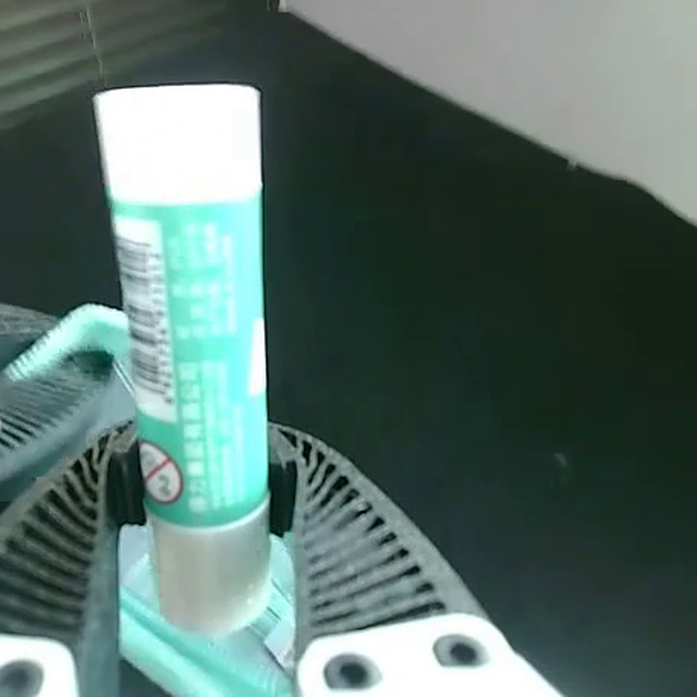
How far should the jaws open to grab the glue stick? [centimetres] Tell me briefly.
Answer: The estimated width of the glue stick is 2.2 centimetres.
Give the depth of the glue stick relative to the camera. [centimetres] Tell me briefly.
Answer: The glue stick appears at a camera distance of 10.7 centimetres.
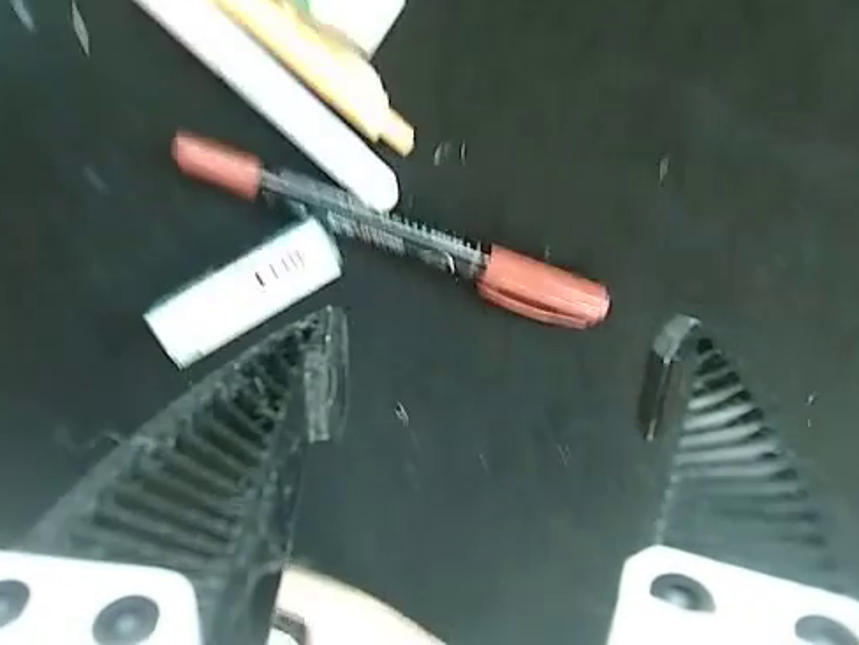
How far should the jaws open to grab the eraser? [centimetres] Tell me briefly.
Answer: The estimated width of the eraser is 2.1 centimetres.
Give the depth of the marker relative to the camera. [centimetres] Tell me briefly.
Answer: The marker appears at a camera distance of 26.1 centimetres.
